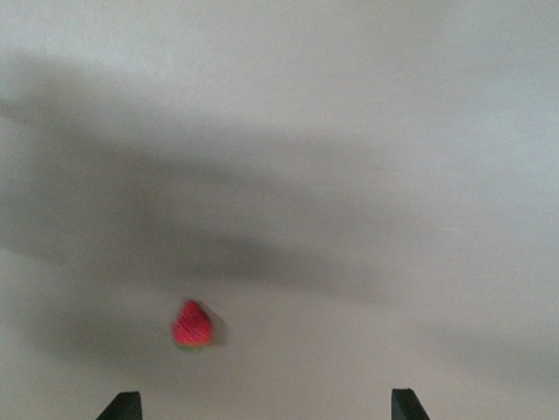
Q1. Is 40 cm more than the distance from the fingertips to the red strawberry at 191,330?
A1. yes

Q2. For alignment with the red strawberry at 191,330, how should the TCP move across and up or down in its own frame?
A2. left: 7.2 cm, down: 3.3 cm

